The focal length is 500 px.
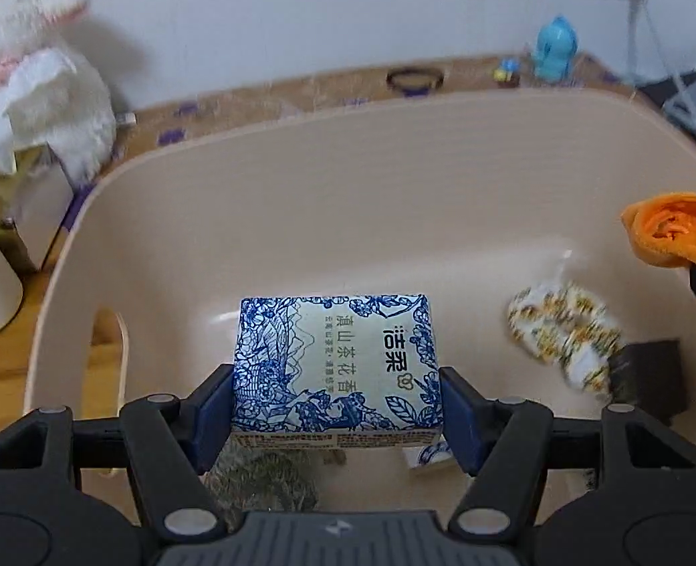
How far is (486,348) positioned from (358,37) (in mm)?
387

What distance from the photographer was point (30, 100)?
13.04 inches

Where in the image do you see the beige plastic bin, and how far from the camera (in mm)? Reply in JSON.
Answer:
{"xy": [472, 168], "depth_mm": 262}

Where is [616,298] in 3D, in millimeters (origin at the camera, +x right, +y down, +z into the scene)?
(166, 11, 277)

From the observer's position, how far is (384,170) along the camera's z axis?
9.99 inches

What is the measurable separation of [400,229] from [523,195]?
0.253 feet

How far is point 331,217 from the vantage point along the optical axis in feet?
0.88

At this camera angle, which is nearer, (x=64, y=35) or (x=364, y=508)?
(x=364, y=508)

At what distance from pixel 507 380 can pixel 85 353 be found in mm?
207

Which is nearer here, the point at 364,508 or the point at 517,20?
the point at 364,508

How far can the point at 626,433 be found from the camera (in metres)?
0.08

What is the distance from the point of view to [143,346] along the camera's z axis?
23.5cm

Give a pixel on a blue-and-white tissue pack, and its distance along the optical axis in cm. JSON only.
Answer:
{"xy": [336, 364], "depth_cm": 14.5}

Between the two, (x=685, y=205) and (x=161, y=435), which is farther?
(x=685, y=205)

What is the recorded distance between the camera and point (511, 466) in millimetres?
77

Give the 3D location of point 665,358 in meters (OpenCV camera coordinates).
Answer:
(0.160, 0.040, 0.214)

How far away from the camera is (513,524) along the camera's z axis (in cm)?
6.1

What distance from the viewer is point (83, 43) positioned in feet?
1.41

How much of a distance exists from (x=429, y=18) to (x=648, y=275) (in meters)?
0.39
